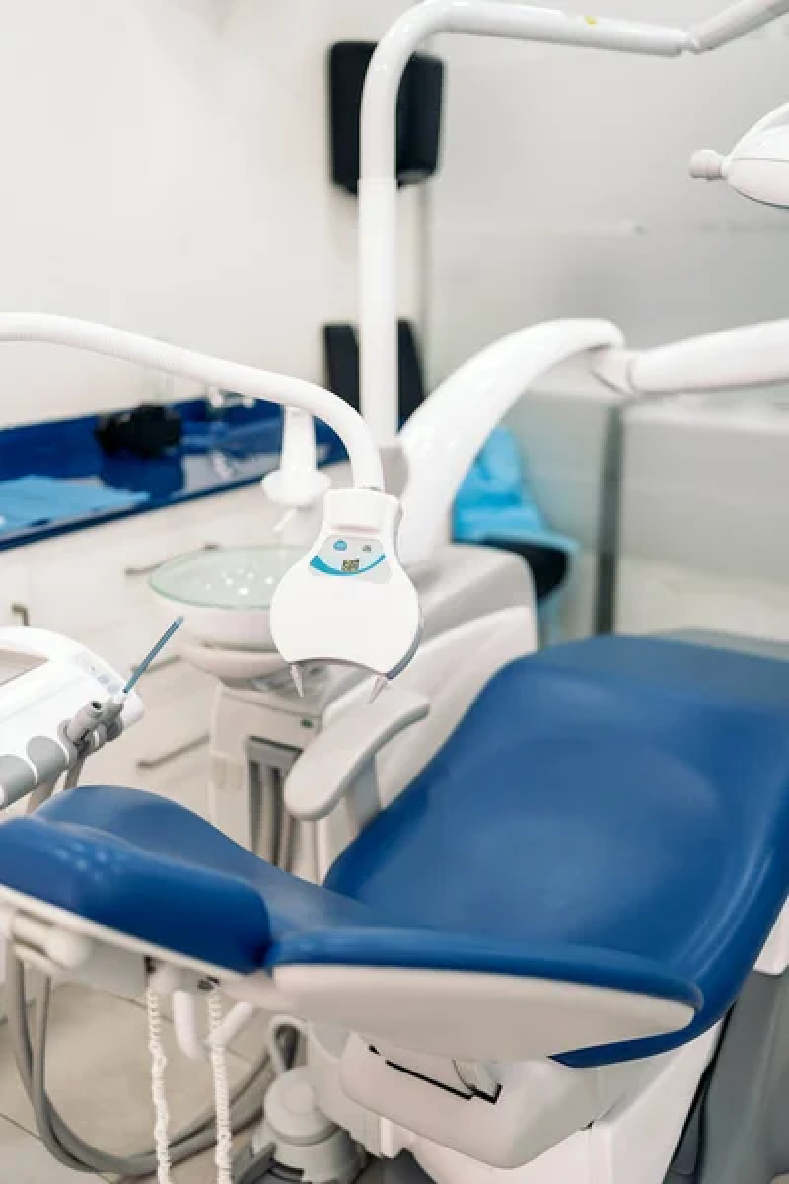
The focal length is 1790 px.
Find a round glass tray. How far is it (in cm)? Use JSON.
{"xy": [225, 592], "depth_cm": 242.5}
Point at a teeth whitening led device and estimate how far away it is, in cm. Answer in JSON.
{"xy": [350, 591], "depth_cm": 192.7}
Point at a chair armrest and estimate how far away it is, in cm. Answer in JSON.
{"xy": [348, 752], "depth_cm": 220.1}
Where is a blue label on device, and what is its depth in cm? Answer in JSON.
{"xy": [348, 557], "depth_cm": 195.2}
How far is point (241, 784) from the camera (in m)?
2.517
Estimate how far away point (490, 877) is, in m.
2.190
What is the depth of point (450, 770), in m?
2.420
